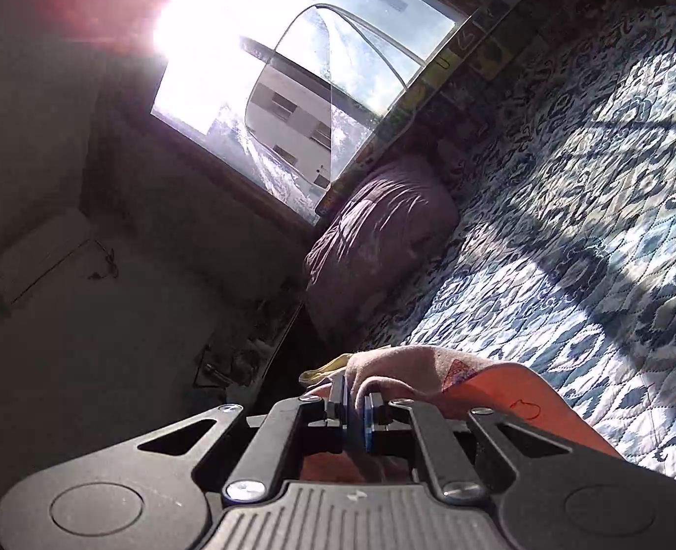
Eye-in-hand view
1. Estimate depth: pixel x=184, y=233. I need it in feet. Round it.
7 ft
2. Estimate depth: pixel x=89, y=152. I need it in feet. Round it.
6 ft
3. Estimate depth: pixel x=440, y=81. I need it in feet. Round it.
4 ft
4. Estimate depth: pixel x=320, y=13. I need it in feet. Round it.
4 ft
5. Estimate depth: pixel x=555, y=119. I need it in feet. Round it.
3 ft
6. Estimate depth: pixel x=269, y=23. I need it in feet. Round it.
5 ft
